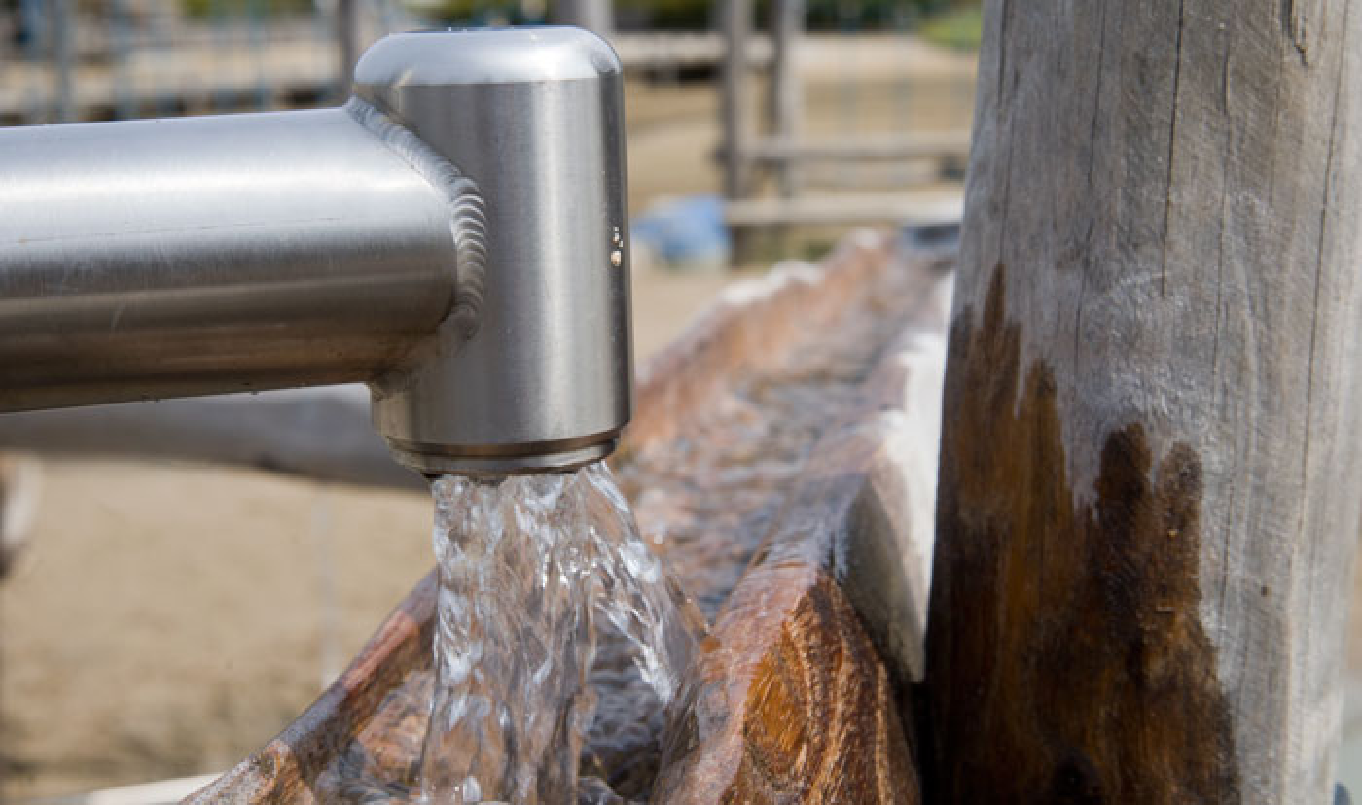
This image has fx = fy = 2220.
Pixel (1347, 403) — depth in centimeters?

64.3 cm.

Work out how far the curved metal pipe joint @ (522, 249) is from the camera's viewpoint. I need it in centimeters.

55.1 cm.

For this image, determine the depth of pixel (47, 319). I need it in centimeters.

51.5 cm.

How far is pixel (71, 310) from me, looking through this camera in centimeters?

51.5 cm.

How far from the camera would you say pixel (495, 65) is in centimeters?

54.4 cm.

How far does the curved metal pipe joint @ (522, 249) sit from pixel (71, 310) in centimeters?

11.0 cm.

